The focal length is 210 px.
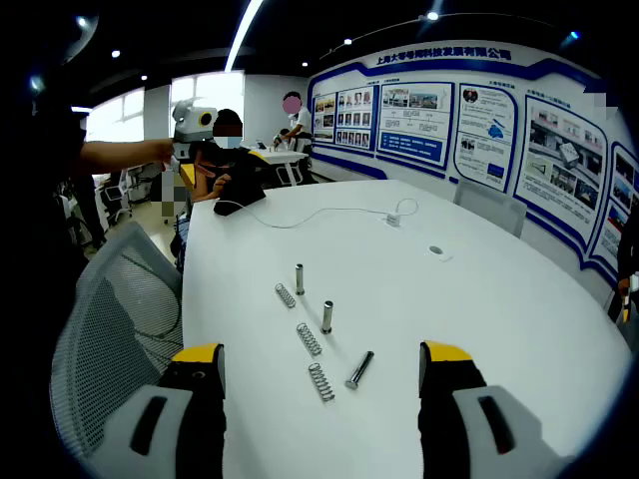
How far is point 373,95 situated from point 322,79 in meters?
1.710

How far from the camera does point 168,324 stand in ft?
0.932

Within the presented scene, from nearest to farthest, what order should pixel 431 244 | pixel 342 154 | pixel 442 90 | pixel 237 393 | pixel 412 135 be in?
pixel 237 393 → pixel 431 244 → pixel 442 90 → pixel 412 135 → pixel 342 154

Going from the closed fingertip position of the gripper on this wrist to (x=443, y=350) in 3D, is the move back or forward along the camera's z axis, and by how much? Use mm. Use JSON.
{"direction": "back", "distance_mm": 38}

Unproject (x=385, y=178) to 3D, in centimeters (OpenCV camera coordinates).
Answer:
(90.5, -99.6, 284.2)

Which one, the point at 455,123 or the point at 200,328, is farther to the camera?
the point at 455,123

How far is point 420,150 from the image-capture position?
84.88 inches

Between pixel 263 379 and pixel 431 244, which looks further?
pixel 431 244

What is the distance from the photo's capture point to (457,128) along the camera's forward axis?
1620mm

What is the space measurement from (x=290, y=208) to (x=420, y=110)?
2.318 meters

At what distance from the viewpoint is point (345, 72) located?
107.93 inches

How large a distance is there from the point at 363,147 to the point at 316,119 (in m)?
1.766

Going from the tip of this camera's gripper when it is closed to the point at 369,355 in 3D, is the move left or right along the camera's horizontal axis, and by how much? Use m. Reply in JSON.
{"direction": "right", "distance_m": 0.058}

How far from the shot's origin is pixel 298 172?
252.5cm

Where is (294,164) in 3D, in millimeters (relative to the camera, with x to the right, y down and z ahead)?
(-362, -1022, 2443)

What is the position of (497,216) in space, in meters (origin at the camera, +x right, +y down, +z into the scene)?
(0.875, -0.155, 0.781)

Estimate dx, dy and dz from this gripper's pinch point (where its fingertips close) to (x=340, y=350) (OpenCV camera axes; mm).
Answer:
(20, 81, 138)

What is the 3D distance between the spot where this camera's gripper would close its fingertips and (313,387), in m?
0.141

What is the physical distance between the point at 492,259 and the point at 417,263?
0.953 ft

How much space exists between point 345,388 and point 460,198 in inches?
43.08

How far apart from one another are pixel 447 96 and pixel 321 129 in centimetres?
288.0

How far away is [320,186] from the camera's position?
98.5cm

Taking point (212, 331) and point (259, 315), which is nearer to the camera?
point (212, 331)

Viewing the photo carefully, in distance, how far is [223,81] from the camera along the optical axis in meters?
3.024

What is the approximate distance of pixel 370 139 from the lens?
284.6 centimetres

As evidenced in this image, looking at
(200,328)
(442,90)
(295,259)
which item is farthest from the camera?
(442,90)

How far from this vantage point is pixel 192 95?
2.855 m
